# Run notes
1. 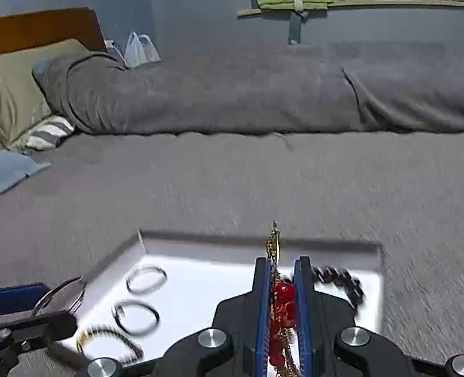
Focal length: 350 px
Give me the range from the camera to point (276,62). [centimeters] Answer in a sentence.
Point (276,62) sits about 118.3 centimeters away.
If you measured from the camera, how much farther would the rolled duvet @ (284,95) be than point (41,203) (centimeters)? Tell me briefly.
Just about 14.1 centimeters.
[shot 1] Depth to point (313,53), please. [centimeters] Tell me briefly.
Maybe 120.7 centimeters.
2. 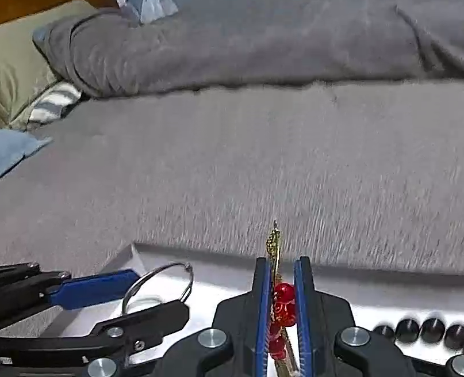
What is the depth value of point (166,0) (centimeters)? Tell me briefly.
Approximately 192.3 centimeters.
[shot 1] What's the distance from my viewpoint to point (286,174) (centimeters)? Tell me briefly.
Approximately 58.7 centimeters.
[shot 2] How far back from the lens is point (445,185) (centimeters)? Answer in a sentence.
I'd estimate 28.1 centimeters.
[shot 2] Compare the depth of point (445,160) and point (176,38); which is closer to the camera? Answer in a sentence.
The closer one is point (445,160).
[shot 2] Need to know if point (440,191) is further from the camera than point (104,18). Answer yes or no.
no
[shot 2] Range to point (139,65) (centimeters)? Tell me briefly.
About 86.6 centimeters.
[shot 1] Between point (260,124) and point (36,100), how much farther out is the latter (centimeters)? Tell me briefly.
by 32.2 centimeters
